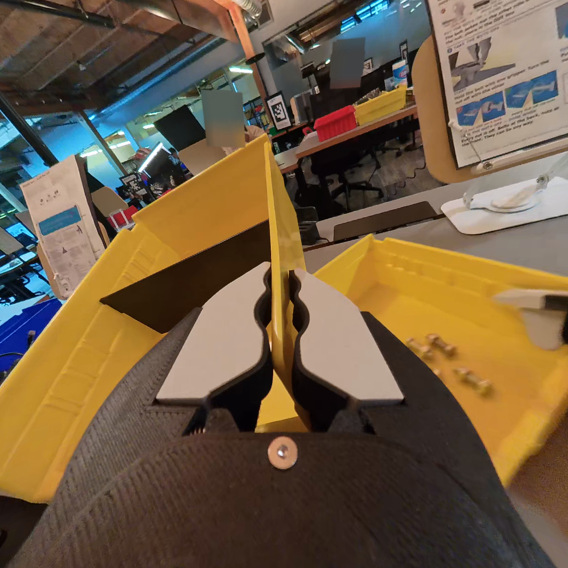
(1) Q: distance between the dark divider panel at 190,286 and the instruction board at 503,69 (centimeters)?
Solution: My estimate is 55.2 cm.
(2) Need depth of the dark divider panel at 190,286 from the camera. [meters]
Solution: I'd say 0.232 m.
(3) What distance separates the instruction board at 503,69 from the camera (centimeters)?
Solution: 37.3 cm.
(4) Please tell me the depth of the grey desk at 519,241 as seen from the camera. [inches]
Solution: Around 17.1 in.
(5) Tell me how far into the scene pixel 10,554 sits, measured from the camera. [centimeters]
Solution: The depth is 40.7 cm.
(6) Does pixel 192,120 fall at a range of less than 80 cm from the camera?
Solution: No
